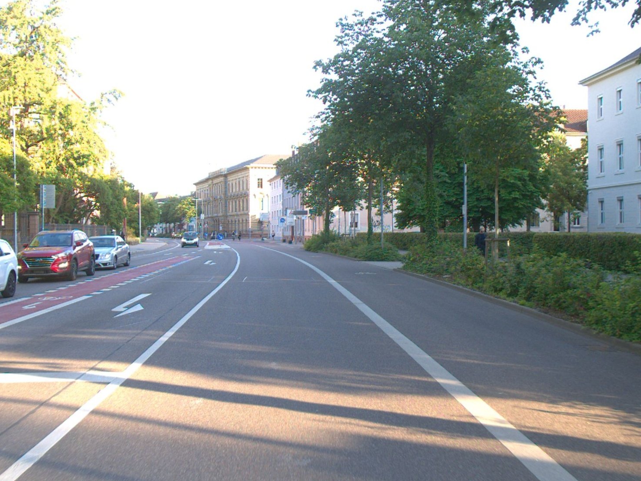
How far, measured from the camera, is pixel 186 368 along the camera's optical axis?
26.2ft

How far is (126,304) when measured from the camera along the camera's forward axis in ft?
49.9

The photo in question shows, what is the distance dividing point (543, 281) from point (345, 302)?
14.2 ft

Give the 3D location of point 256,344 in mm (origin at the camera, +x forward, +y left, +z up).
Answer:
(9699, 875, -1366)

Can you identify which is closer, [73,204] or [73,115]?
[73,115]

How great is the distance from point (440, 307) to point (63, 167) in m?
48.1

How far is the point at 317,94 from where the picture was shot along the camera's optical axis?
84.7 feet

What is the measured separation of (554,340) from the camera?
10.7 meters

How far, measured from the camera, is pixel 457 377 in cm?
769

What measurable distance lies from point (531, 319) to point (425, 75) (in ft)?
42.0

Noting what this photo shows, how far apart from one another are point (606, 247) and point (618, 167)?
33.9m

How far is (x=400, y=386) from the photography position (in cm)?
725

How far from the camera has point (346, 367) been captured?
26.8ft

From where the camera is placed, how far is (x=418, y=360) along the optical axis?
28.4ft

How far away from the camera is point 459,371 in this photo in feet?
26.3

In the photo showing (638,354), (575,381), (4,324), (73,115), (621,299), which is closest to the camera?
(575,381)

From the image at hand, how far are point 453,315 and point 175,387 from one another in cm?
767

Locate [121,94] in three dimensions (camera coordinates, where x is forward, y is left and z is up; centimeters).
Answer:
(5572, 1588, 1110)

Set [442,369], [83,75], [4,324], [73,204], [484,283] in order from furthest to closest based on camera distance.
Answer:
1. [73,204]
2. [83,75]
3. [484,283]
4. [4,324]
5. [442,369]

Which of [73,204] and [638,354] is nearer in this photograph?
[638,354]

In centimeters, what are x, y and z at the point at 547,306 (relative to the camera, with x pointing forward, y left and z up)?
(1422, -454, -126)

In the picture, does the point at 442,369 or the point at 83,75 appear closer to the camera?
the point at 442,369

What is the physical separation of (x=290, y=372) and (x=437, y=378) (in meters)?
1.62
